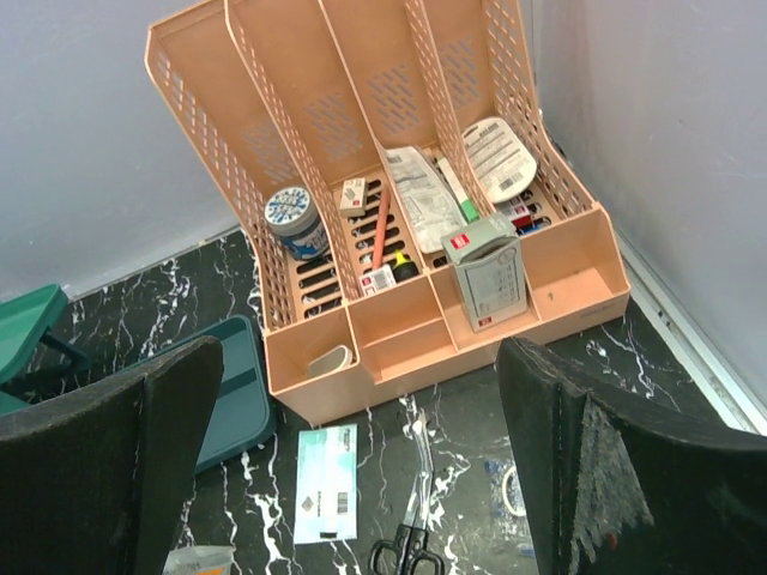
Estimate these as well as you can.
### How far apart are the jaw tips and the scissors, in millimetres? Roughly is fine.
306 millimeters

